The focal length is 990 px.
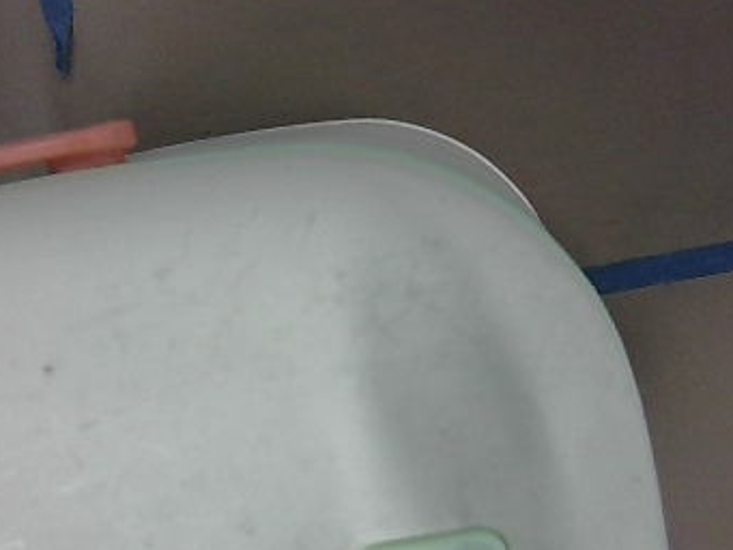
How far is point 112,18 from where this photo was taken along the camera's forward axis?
322 mm

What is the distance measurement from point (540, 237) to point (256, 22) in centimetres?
18.2

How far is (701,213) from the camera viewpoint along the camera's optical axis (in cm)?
31.8

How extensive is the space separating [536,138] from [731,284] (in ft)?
0.265

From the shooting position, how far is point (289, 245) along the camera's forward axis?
0.149 meters

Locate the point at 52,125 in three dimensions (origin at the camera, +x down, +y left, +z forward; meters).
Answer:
(-0.049, 0.102, 0.332)

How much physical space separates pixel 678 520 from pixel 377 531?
0.734 feet

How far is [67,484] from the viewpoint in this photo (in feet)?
0.506

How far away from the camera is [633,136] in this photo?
12.39 inches

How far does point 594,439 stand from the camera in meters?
0.154

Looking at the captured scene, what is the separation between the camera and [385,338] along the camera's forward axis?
148 mm

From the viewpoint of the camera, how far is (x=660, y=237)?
32.1 centimetres

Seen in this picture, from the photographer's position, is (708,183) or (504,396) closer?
(504,396)

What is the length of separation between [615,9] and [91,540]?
229mm

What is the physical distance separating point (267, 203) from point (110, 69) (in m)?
0.194

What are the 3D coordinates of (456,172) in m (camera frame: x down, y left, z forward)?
(-0.017, -0.015, 0.167)

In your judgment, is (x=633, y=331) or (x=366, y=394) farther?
(x=633, y=331)

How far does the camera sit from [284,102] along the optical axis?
0.323 m

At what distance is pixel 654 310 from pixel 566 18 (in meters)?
0.099

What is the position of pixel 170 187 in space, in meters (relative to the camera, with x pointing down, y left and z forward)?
(-0.014, 0.031, 0.158)
